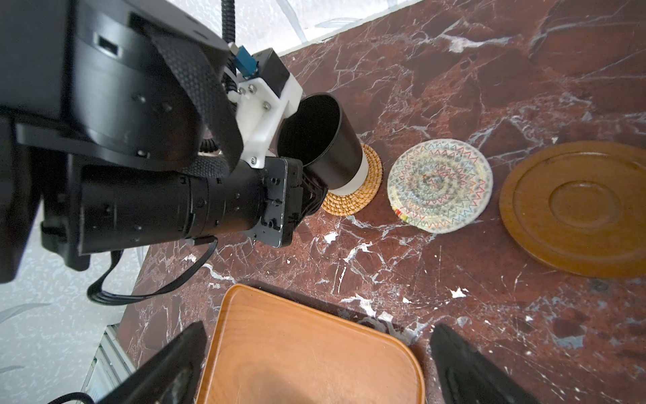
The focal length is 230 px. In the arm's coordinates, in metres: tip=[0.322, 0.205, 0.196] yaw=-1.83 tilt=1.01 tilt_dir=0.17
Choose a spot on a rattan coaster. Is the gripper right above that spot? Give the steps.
Rattan coaster: pixel (337, 205)
Where the gripper would land: (411, 319)
Error right in the image ≈ -0.075 m
Error up in the image ≈ 0.135 m
Image right, in the arm's axes = (cos(yaw), sin(yaw)) = (cos(-1.83), sin(-1.83)) = (-0.256, -0.967)
Image up, in the arm's axes = (-sin(yaw), cos(yaw)) = (0.967, -0.256)
Move = error right * image right + error up * image up = -0.075 * (-0.256, -0.967) + 0.135 * (0.967, -0.256) = (0.150, 0.038) m
Goal = tip + move = (0.322, 0.205) + (0.150, 0.038) = (0.472, 0.243) m
Distance to move = sqrt(0.150^2 + 0.038^2) = 0.155 m
Lined up (within 0.02 m)? 0.155 >= 0.02, so no
